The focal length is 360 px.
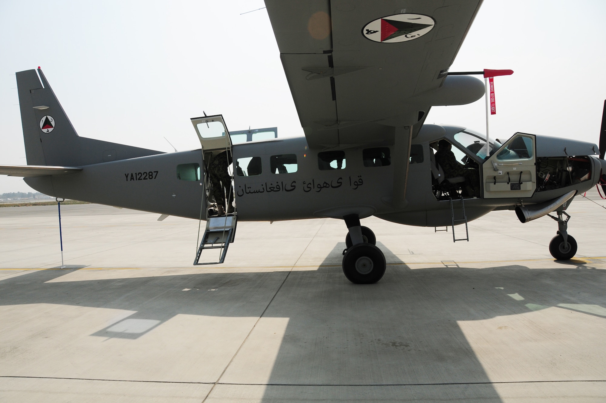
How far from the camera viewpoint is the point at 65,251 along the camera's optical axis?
39.4 ft

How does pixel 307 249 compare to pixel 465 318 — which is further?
pixel 307 249

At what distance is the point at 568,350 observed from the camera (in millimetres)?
3756

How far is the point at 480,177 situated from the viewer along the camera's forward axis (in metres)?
7.11

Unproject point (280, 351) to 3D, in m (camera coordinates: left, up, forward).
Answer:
(0.25, -1.68, 4.02)

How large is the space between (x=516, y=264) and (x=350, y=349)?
17.8 ft

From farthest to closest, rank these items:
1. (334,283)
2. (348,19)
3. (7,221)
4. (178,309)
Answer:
(7,221) → (334,283) → (178,309) → (348,19)

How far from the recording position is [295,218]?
7.82 metres

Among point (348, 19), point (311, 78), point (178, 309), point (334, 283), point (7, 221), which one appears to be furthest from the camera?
point (7, 221)

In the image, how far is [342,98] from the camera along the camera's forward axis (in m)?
5.19

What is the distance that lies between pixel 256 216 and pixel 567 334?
559cm

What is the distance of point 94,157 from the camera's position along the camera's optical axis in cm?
864

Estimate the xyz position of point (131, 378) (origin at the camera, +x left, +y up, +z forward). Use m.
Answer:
(1.70, -1.76, 3.56)

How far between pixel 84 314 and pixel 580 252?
10415 millimetres

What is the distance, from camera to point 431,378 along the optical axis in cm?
332

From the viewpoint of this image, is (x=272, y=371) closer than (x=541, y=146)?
Yes

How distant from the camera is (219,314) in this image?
5.36m

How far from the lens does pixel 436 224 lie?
25.0ft

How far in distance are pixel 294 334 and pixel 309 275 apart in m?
3.08

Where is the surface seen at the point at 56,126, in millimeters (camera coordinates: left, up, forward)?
(6061, 1827, 8828)

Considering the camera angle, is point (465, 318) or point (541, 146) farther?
point (541, 146)

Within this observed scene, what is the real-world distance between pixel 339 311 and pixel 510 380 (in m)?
2.39

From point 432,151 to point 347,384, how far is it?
5462 mm
